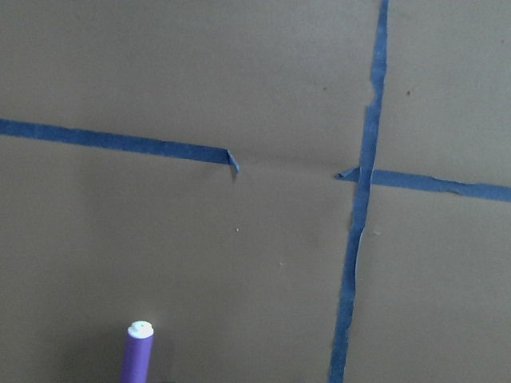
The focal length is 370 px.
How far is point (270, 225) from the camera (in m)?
0.24
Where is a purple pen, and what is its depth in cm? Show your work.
Position in the image: (139, 341)
Opposite edges: (124, 350), (149, 354)
Size in pixels = √((149 - 124)² + (354 - 350)²) = 25 px
Physical size ≈ 1.6 cm
Depth = focal length × physical size / size in pixels = 370 × 1.6 / 25 = 23.7 cm
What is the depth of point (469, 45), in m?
0.24
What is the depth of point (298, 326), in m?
0.24
